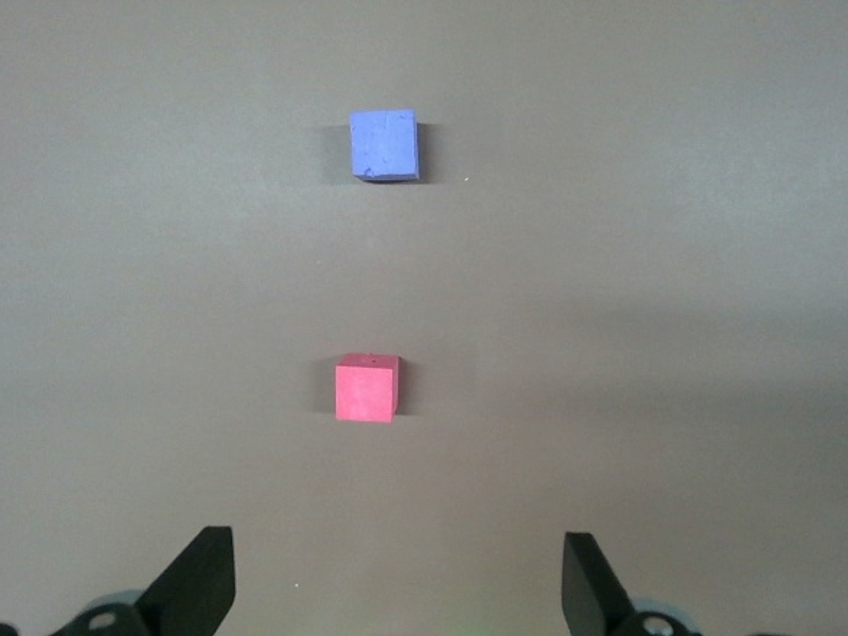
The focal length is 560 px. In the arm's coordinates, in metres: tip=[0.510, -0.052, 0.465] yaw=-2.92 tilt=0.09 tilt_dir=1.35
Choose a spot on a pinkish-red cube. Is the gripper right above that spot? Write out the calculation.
Pinkish-red cube: pixel (365, 388)
Going straight down, the gripper lands at: (441, 337)
Gap right in the image ≈ -0.078 m
Gap up in the image ≈ -0.045 m
Image right, in the arm's axes = (cos(yaw), sin(yaw)) = (cos(-2.92), sin(-2.92)) = (-0.976, -0.220)
Image up, in the arm's axes = (-sin(yaw), cos(yaw)) = (0.220, -0.976)
Move = gap right × image right + gap up × image up = -0.078 × (-0.976, -0.220) + (-0.045) × (0.220, -0.976) = (0.066, 0.061) m
New position = tip + move = (0.510, -0.052) + (0.066, 0.061) = (0.576, 0.009) m
Distance to move = √(0.066² + 0.061²) = 0.090 m
Lined up (within 0.02 m)? 0.090 ≥ 0.02, so no
